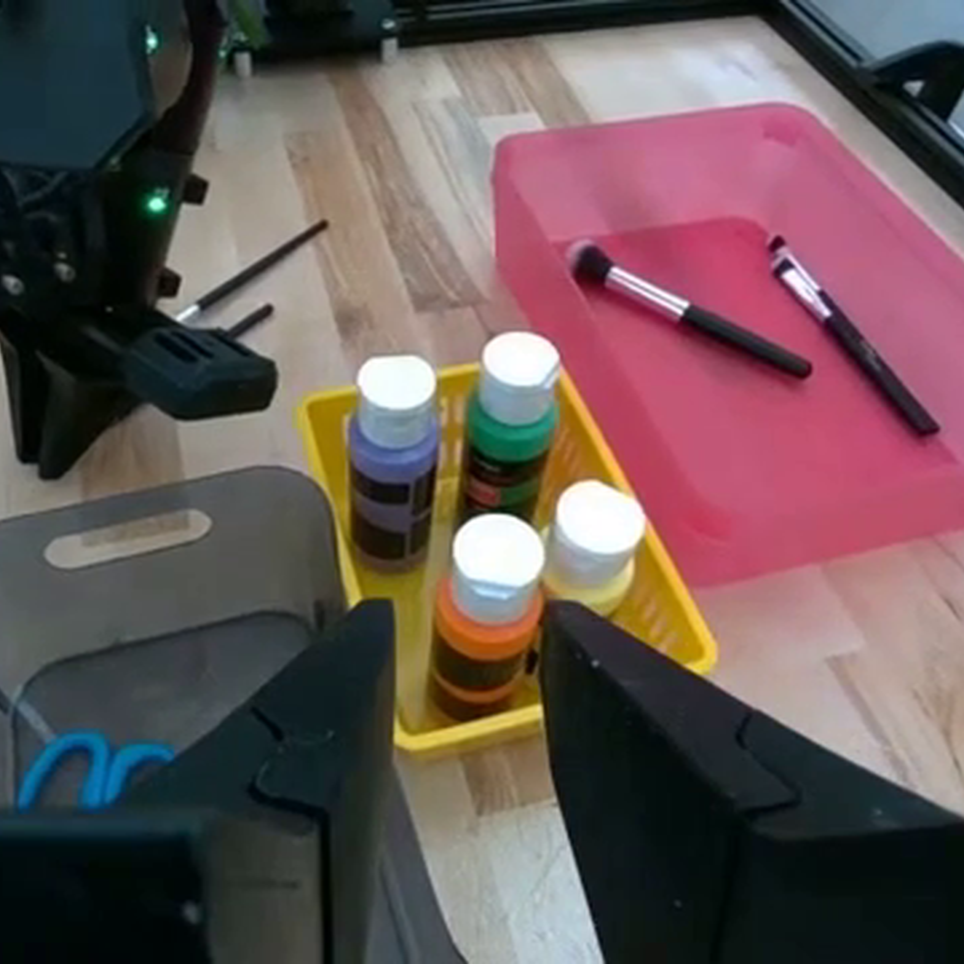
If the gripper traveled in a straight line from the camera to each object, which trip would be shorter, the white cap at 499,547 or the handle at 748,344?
the white cap

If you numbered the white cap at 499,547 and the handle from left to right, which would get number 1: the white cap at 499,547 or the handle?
the white cap

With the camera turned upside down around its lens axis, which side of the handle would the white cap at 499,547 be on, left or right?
right

